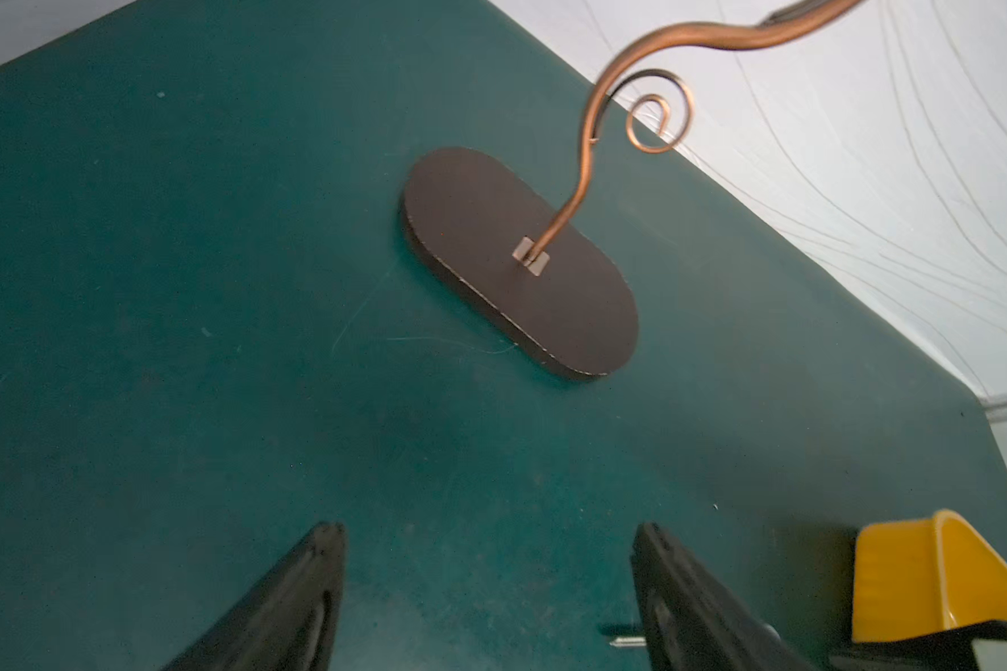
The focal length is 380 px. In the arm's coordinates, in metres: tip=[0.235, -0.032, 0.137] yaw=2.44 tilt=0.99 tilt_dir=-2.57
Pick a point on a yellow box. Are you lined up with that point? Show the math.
Yellow box: at (937, 580)
Going straight down, the gripper lands at: (390, 541)
Offset right in the picture ≈ 0.389 m
Offset up in the picture ≈ -0.029 m
Picture right, in the arm's axes = (cos(yaw), sin(yaw)) = (cos(2.44), sin(2.44)) = (-0.764, 0.645)
Picture up, in the arm's axes = (-sin(yaw), cos(yaw)) = (-0.645, -0.764)
Move = offset right × picture right + offset up × picture up = 0.389 × (-0.764, 0.645) + (-0.029) × (-0.645, -0.764) = (-0.278, 0.273) m
Target = tip + move = (0.235, -0.032) + (-0.278, 0.273) = (-0.043, 0.241) m
Distance to move = √((-0.278)² + 0.273²) = 0.390 m
Lined up (within 0.02 m)? 0.390 ≥ 0.02, so no
